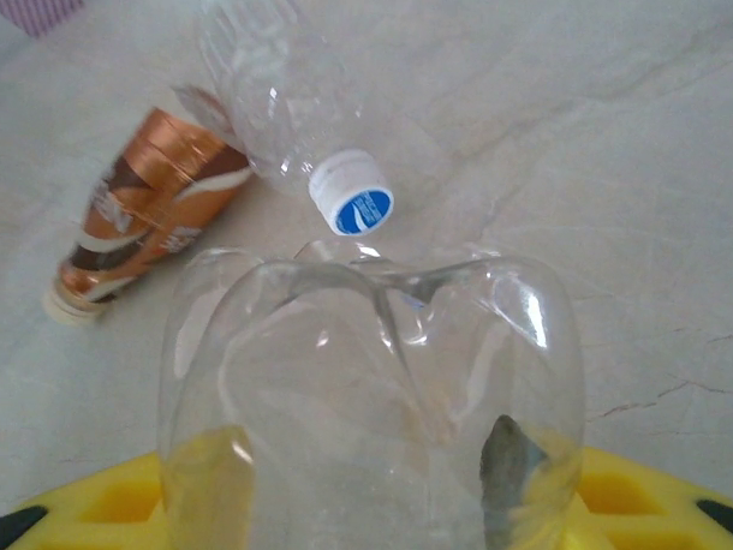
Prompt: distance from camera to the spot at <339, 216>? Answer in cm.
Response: approximately 19.0cm

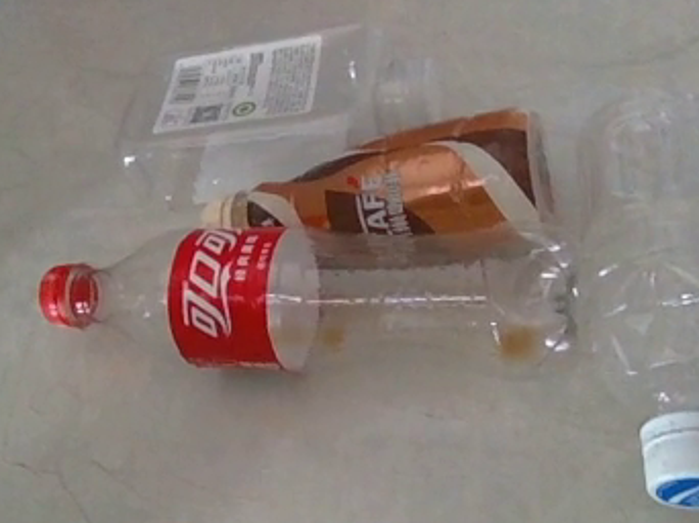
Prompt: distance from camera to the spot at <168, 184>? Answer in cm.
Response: approximately 42.6cm

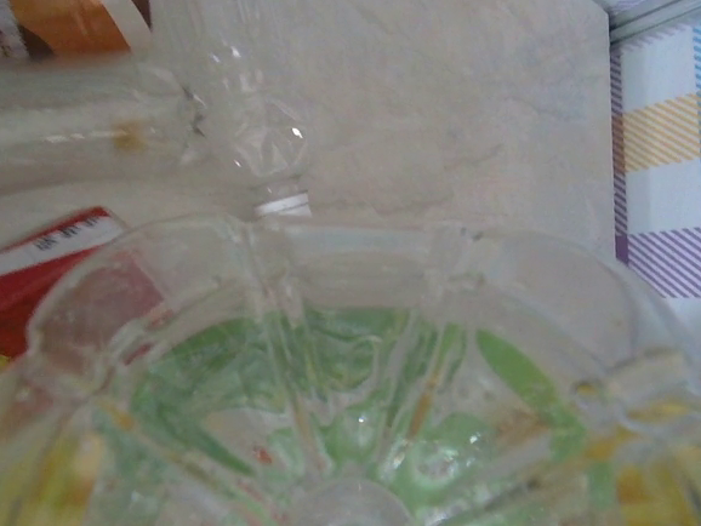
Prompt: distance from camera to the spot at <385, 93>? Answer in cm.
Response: approximately 37.3cm

